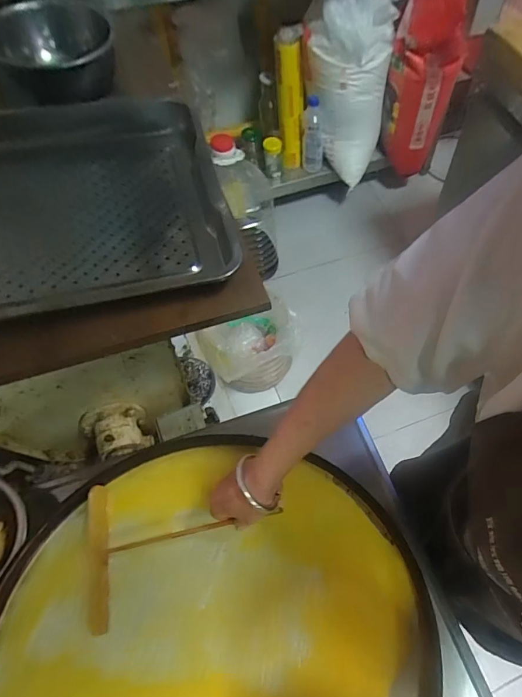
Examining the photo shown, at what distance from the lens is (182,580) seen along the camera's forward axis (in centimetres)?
46.5

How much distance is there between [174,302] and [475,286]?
43.4cm

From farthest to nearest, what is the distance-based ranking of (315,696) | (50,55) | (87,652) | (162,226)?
(50,55) → (162,226) → (87,652) → (315,696)

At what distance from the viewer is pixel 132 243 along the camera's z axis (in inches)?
24.71

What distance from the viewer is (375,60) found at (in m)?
1.627

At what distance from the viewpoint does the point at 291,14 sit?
56.79 inches

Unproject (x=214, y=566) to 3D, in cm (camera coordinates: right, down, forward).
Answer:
(-5.9, 29.4, 47.3)

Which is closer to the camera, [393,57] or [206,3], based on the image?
[206,3]

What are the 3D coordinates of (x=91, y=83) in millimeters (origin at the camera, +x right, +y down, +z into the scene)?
(-265, -420, 802)

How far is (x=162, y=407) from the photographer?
2.761ft

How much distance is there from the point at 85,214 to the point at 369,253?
140.7cm

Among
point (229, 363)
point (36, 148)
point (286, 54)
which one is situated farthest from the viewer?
point (286, 54)

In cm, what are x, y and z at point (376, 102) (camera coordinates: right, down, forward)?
(51.0, -97.1, 174.5)

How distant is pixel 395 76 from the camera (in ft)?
5.440

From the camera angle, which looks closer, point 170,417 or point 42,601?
point 42,601

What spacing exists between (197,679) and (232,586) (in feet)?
0.346

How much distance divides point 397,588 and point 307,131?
174.6 cm

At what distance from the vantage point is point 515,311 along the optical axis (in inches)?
8.26

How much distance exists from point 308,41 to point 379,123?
1.643ft

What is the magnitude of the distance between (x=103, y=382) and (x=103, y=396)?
3.1 cm

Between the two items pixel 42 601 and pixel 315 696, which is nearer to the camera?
pixel 315 696

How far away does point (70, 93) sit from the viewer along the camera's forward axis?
0.840 meters

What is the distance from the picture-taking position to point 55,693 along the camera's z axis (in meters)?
0.410
